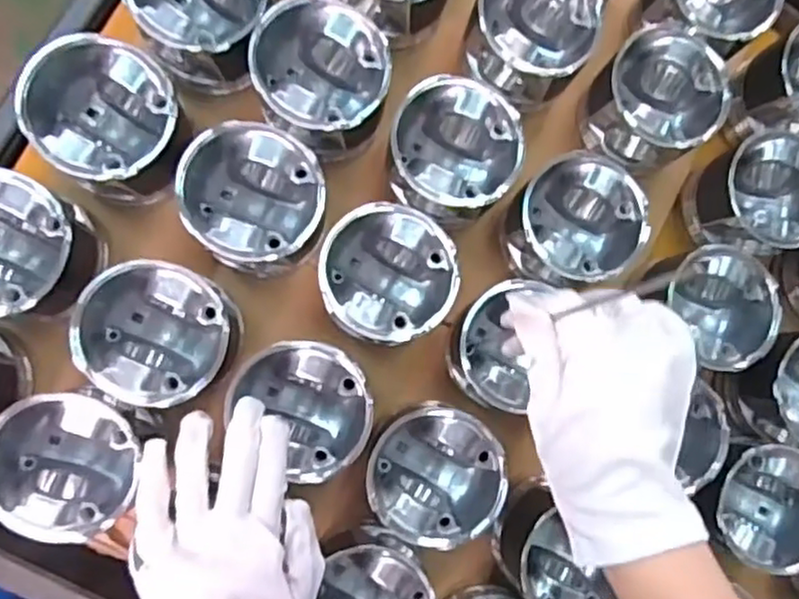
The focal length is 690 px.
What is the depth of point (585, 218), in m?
0.487
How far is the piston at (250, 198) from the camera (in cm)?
49.3
